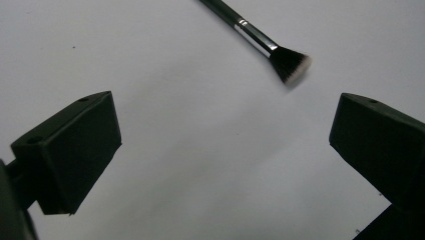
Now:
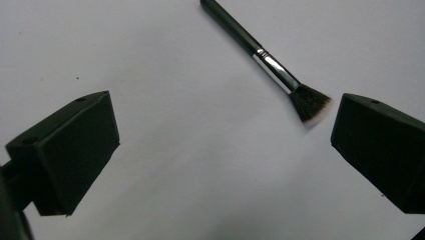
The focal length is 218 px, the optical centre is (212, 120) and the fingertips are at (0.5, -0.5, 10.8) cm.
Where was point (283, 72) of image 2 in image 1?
[261, 37]
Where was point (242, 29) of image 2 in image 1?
[223, 4]
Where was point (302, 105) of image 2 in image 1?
[281, 65]
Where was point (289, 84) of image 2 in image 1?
[268, 47]
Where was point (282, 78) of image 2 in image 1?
[261, 43]
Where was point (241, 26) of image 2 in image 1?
[223, 2]
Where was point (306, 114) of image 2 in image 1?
[285, 72]
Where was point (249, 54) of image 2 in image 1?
[231, 26]
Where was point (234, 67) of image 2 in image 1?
[219, 40]
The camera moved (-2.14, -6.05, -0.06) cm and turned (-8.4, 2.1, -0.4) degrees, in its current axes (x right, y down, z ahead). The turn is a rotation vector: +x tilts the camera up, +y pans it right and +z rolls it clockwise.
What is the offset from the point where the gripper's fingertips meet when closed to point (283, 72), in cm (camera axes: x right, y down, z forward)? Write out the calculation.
In image 1: (261, 37)
Lens distortion: small
Without the rotation = (261, 37) rotated by (8.4, -2.1, 0.4) degrees = (257, -1)
Shift in y = -1 - 72 = -73 px
Pixels from centre = -1 - 120 = -121 px
Depth = (focal length * move down - pixels from centre * move ahead) / shift = (218 * (-6.05) - (-121) * (-0.06)) / (-73) = (-1318.9 - 7.26) / (-73) = -1326.16 / (-73) = 18.2 cm
Right of the camera = (x - centre x) * depth / focal length = (283 - 212) * 18.2 / 218 = 5.9 cm
Down from the camera = (y - centre y) * depth / focal length = (72 - 120) * 18.2 / 218 = -4.0 cm
From the fingertips = (right, down, depth) - fingertips = (5.9, -4.0, 18.2) - (0.5, -0.5, 10.8) = (5.4, -3.5, 7.4) cm
Between the fingers? no
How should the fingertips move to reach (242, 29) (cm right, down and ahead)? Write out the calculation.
In image 1: (223, 4)
Lens distortion: small
Without the rotation = (223, 4) rotated by (8.4, -2.1, 0.4) degrees = (217, -41)
Shift in y = -41 - 29 = -70 px
Pixels from centre = -41 - 120 = -161 px
Depth = (focal length * move down - pixels from centre * move ahead) / shift = (218 * (-6.05) - (-161) * (-0.06)) / (-70) = (-1318.9 - 9.66) / (-70) = -1328.56 / (-70) = 19.0 cm
Right of the camera = (x - centre x) * depth / focal length = (242 - 212) * 19.0 / 218 = 2.6 cm
Down from the camera = (y - centre y) * depth / focal length = (29 - 120) * 19.0 / 218 = -7.9 cm
From the fingertips = (right, down, depth) - fingertips = (2.6, -7.9, 19.0) - (0.5, -0.5, 10.8) = (2.1, -7.4, 8.2) cm
Between the fingers? no
